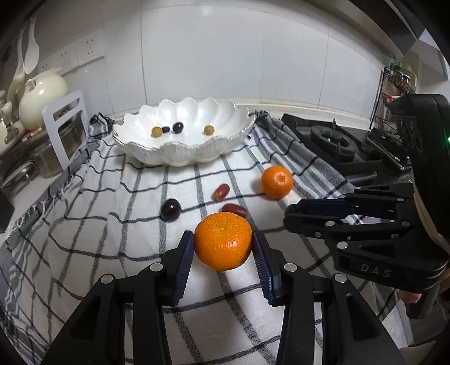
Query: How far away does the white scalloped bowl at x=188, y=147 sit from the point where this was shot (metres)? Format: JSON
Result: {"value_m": 0.22}
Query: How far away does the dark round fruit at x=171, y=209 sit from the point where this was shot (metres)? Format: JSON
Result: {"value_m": 0.20}
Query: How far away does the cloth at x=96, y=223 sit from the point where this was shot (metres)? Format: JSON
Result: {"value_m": 0.19}
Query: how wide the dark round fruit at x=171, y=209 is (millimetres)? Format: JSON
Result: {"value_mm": 24}
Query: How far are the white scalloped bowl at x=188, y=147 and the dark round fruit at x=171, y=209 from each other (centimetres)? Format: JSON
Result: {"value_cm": 9}
